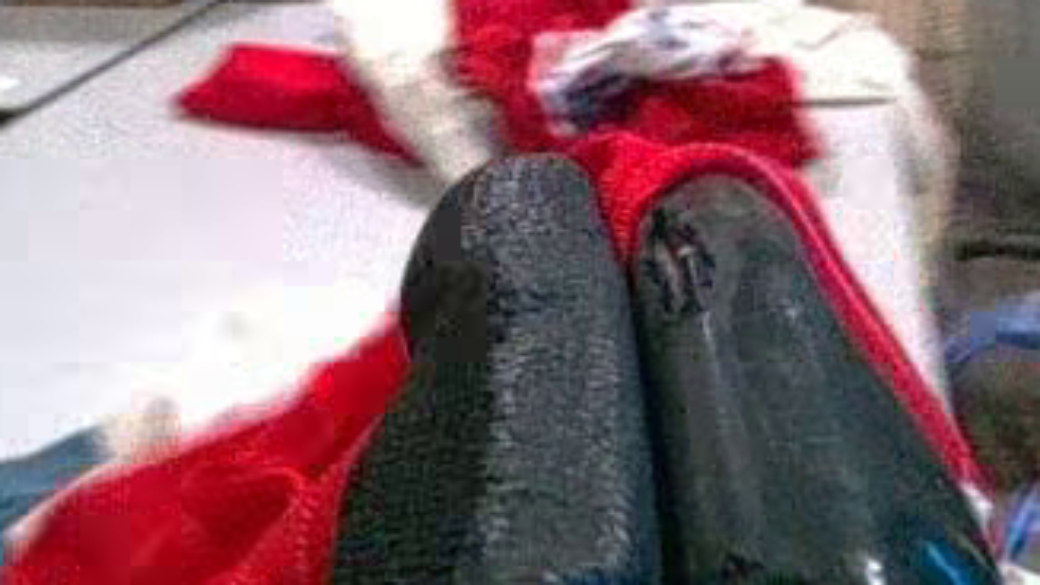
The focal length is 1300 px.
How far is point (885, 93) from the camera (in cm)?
102.6
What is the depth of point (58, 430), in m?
0.605
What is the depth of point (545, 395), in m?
0.064
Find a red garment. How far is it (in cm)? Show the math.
Pixel: (265, 84)
Edges: (296, 129), (312, 51)
Apparent size = √((312 − 296)² + (129 − 51)²) = 80 px
True size ≈ 6.5 cm
Depth = focal length × true size / apparent size = 1300 × 6.5 / 80 = 105.6 cm
